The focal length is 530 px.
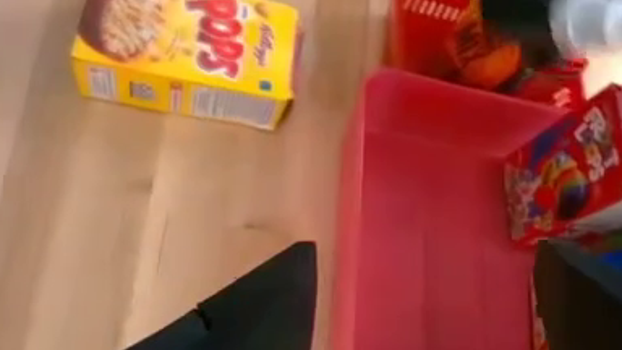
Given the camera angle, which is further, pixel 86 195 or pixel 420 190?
pixel 420 190

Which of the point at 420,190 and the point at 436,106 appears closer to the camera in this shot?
the point at 436,106

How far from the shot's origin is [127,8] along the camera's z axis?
1.049 ft

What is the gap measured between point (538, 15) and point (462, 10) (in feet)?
0.956

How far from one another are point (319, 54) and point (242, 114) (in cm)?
8.6

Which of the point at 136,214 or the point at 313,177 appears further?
the point at 313,177

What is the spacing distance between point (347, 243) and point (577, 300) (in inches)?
8.97

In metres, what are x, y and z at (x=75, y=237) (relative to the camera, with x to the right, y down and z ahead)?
(-0.127, 0.034, 0.310)

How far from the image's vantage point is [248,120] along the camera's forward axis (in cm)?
35.1

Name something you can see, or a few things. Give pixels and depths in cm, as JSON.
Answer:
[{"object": "tray", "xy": [433, 261], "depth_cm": 35.4}, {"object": "red cereal box", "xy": [596, 166], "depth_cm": 29.5}]

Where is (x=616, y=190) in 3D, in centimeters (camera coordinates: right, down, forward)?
(17.4, 0.9, 27.7)

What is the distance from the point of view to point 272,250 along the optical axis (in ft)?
1.091

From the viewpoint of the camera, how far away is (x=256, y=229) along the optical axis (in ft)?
1.099

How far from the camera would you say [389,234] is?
13.97 inches

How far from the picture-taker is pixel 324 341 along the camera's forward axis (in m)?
0.319

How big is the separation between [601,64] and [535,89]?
16.3cm

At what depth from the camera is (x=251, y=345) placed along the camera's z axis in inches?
2.74

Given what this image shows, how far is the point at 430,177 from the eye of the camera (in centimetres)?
37.8
